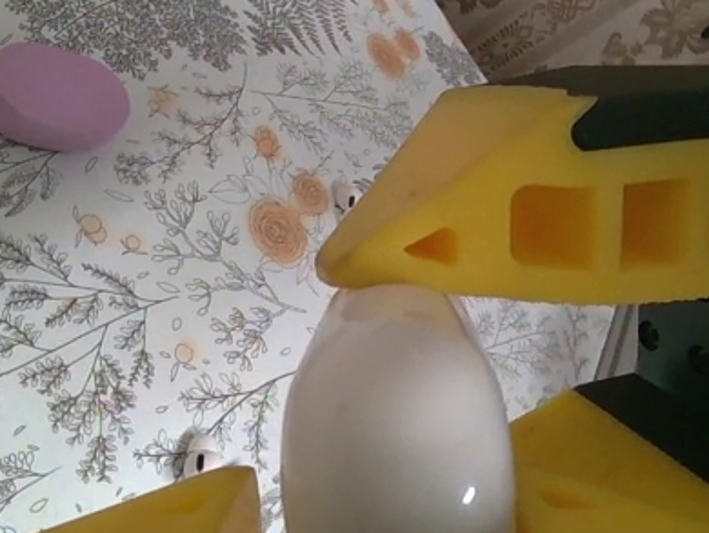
camera-nearest of the earbuds located at (199, 446) and the white case located at (399, 473): The white case.
camera-nearest of the surface at (420, 199) and the bench located at (8, 328): The surface at (420, 199).
camera-nearest of the surface at (419, 508) and the surface at (546, 15): The surface at (419, 508).
camera-nearest of the surface at (431, 441) and the surface at (140, 406): The surface at (431, 441).
